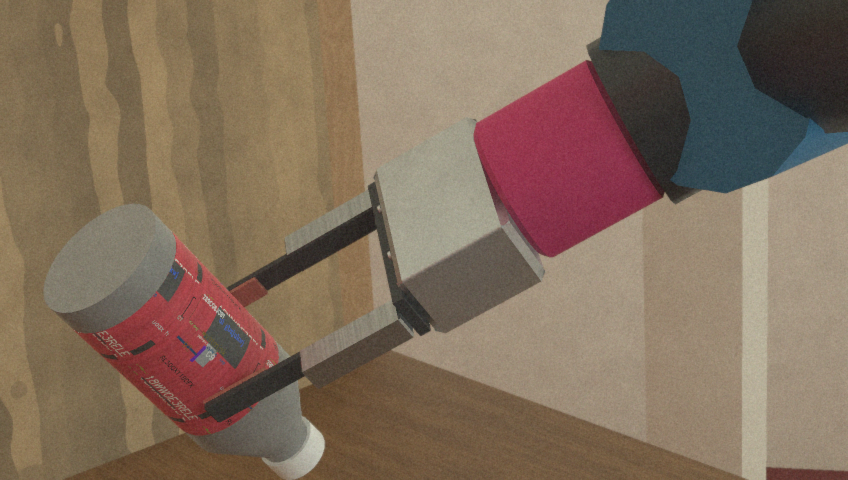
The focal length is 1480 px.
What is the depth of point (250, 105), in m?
1.317
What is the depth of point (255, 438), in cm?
69.5
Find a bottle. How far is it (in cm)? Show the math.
Pixel: (177, 336)
Edges: (147, 397), (240, 304)
Size in pixels = √((240 − 147)² + (397 − 304)²) = 132 px
Physical size ≈ 5.9 cm
Distance from the camera = focal length × physical size ÷ size in pixels = 1480 × 5.9 ÷ 132 = 66.2 cm
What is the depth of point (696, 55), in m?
0.600
